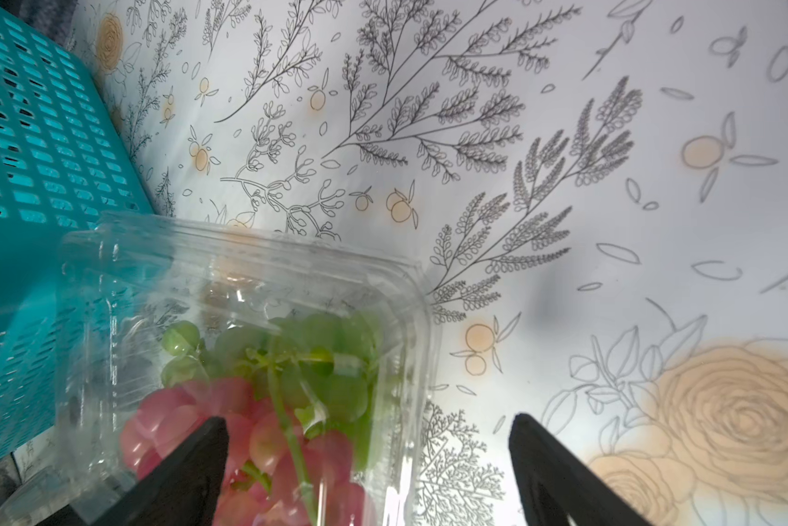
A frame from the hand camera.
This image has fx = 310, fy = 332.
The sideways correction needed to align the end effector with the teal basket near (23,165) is 0.177 metres to the left.
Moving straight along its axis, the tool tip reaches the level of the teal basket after 0.099 metres.
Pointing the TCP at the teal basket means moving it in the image up.
